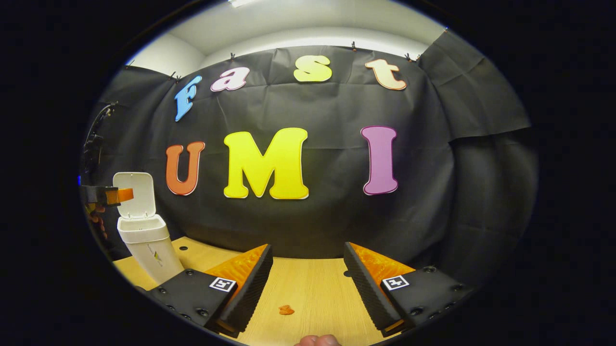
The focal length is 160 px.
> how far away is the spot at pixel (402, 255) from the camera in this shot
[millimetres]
It's 570 mm away.
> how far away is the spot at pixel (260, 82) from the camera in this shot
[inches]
Around 23.0 in.
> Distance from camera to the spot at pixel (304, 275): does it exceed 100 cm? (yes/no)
No.
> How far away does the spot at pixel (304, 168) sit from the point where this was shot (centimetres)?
It's roughly 54.7 cm from the lens.
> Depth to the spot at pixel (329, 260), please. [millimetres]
That's 600 mm.
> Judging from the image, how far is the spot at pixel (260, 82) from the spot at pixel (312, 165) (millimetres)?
I get 528 mm.
